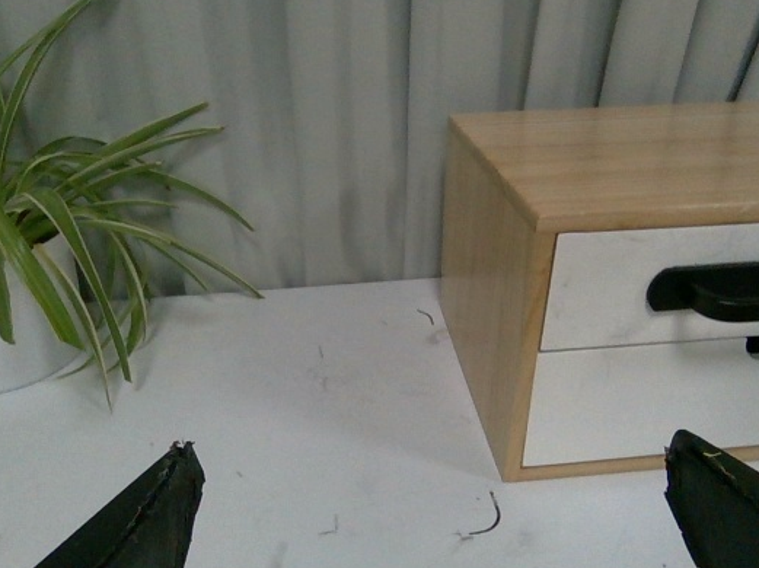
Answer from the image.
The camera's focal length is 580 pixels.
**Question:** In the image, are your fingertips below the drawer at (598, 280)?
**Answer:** Yes.

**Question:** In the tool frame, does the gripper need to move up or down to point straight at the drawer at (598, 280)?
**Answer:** Down.

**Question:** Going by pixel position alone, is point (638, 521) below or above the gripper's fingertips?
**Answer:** Below.

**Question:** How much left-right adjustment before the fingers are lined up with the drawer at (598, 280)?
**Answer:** 127 mm to the right.

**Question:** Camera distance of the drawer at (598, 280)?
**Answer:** 334 mm.

